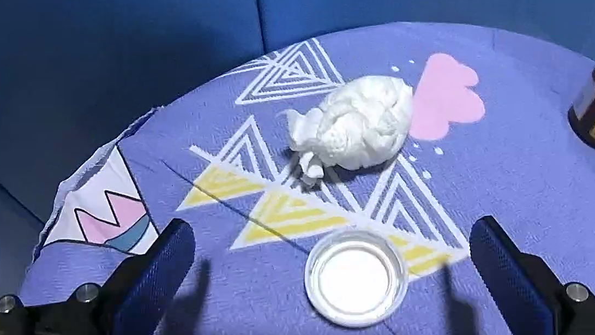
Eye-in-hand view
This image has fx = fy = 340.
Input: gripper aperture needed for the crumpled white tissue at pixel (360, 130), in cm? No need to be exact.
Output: 4 cm
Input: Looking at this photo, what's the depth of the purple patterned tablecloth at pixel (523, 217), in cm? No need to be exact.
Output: 15 cm
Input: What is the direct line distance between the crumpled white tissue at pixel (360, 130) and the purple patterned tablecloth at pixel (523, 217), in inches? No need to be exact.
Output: 4 in
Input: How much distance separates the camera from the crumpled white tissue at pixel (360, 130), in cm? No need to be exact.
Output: 15 cm
